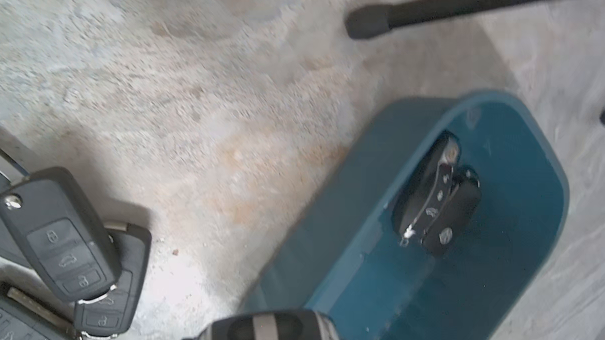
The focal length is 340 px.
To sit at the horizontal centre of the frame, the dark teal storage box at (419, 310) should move left.
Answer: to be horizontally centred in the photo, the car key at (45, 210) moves right.
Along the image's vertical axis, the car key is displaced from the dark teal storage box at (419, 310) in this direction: up.
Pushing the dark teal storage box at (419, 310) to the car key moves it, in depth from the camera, closer
